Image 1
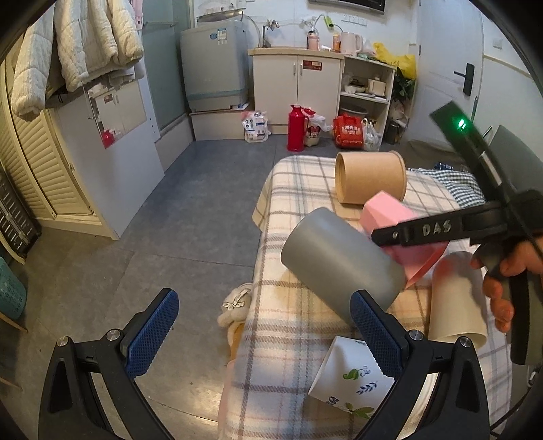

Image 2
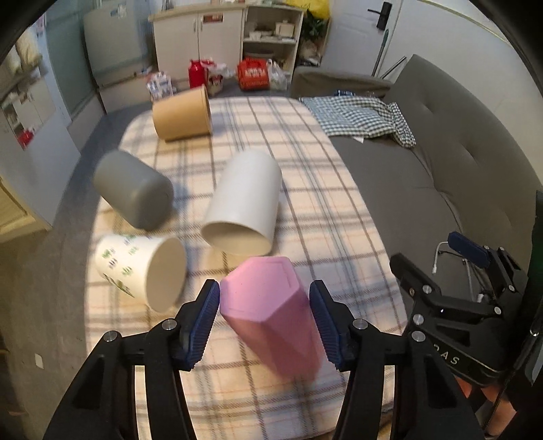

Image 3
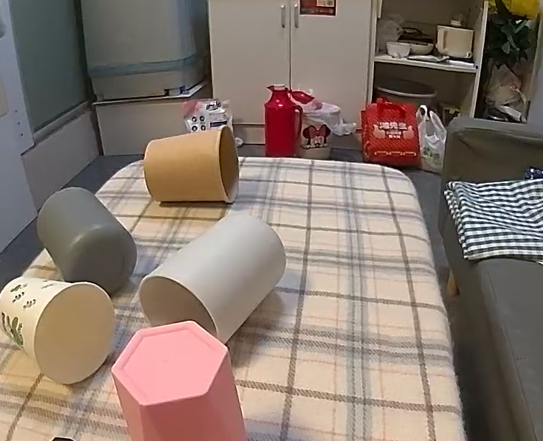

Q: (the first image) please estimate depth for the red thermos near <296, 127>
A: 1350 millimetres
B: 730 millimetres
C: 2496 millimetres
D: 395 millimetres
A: A
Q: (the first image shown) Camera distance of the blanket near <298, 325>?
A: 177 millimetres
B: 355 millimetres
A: A
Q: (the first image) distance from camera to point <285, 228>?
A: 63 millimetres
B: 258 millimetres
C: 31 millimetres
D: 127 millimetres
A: B
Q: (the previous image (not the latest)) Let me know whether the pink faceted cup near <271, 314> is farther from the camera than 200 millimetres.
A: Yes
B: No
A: B
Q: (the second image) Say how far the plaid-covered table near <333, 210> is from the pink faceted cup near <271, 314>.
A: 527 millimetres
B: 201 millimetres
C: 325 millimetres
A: B
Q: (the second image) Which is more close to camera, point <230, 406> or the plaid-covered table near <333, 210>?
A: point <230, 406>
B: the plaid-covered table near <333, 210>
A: A
